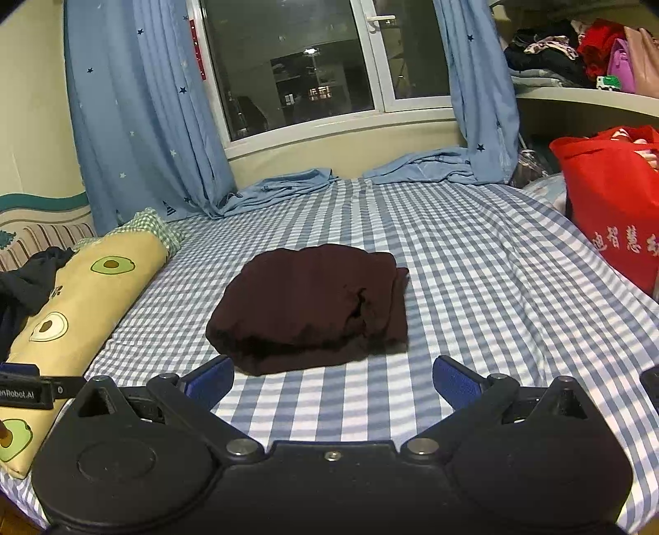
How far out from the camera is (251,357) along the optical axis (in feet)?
1.518

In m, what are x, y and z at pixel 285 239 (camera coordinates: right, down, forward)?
(-0.144, -0.134, 0.911)

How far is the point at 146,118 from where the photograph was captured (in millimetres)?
1118

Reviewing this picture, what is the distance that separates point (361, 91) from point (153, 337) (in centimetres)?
139.6

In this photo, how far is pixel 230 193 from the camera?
4.552 feet

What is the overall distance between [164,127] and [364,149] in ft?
3.097

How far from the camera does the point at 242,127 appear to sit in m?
1.412

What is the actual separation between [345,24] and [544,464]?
1704 millimetres

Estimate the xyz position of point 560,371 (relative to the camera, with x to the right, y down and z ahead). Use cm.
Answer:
(31.3, 12.0, 32.7)

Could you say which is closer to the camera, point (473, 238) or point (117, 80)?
point (473, 238)

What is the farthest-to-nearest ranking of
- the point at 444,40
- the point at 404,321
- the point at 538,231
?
the point at 444,40 > the point at 538,231 > the point at 404,321

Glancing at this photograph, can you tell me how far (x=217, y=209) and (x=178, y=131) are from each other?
41.6 centimetres

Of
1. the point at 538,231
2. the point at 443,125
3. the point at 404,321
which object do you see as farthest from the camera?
the point at 443,125

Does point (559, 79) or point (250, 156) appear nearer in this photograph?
point (559, 79)

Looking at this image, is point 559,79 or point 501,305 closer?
point 501,305

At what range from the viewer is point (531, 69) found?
81.3cm

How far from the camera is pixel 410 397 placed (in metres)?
0.365

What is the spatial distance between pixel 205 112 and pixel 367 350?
4.234 feet

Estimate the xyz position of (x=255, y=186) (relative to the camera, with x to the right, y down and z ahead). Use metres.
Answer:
(-0.369, -0.465, 1.385)

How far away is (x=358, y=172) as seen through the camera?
1404mm

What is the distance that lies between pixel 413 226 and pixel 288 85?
1.076 metres

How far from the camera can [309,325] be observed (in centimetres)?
42.1

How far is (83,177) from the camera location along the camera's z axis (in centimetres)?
123.6
